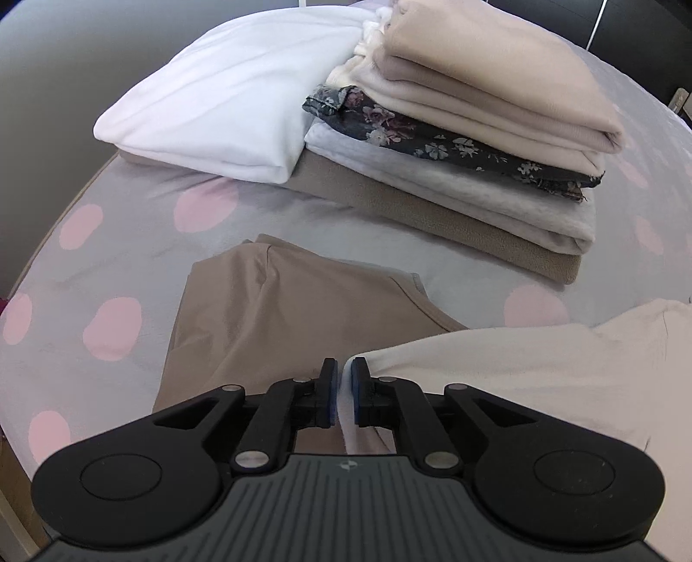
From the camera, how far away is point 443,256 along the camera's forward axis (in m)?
0.27

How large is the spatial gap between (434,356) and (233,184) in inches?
9.89

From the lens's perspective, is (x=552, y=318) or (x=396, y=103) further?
(x=552, y=318)

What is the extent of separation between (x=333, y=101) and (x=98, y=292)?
279mm

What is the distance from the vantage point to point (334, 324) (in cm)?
19.6

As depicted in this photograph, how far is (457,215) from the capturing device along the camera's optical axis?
25.0 cm

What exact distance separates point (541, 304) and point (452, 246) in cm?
9.7

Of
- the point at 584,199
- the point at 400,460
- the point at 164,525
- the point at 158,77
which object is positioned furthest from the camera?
the point at 158,77

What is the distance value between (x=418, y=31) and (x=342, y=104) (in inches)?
2.88

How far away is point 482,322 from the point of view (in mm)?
240

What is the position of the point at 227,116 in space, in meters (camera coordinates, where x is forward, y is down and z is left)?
(0.237, -0.149, 0.104)

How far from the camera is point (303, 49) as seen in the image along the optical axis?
0.25 m

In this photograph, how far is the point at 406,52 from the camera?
0.15m

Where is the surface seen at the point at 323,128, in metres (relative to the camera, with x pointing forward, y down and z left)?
(0.221, -0.120, 0.018)

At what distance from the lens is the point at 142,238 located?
0.910 feet

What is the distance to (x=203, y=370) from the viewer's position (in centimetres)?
17.5

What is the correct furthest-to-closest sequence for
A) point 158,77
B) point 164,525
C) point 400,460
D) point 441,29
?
point 158,77 → point 441,29 → point 400,460 → point 164,525

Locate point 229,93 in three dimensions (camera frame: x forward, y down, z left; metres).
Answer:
(0.240, -0.178, 0.108)

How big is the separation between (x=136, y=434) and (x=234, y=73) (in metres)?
0.31

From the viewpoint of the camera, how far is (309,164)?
26.1 centimetres

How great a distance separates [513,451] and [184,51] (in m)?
0.50

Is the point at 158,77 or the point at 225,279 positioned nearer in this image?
the point at 225,279

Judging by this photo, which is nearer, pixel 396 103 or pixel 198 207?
pixel 396 103
